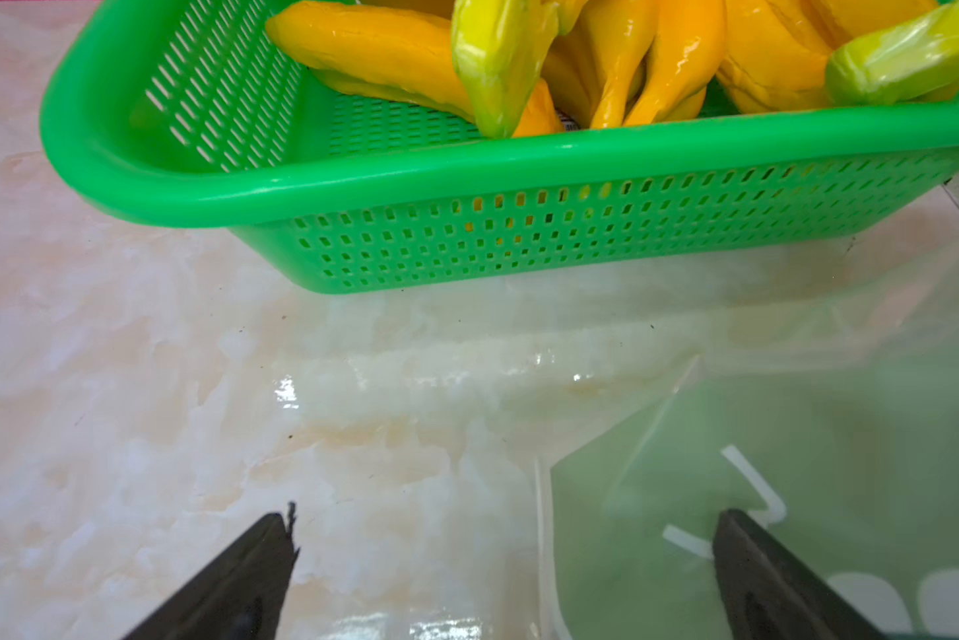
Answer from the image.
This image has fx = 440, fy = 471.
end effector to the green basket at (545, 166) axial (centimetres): 5.6
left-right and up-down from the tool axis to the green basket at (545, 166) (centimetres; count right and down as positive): [1.3, -6.3]
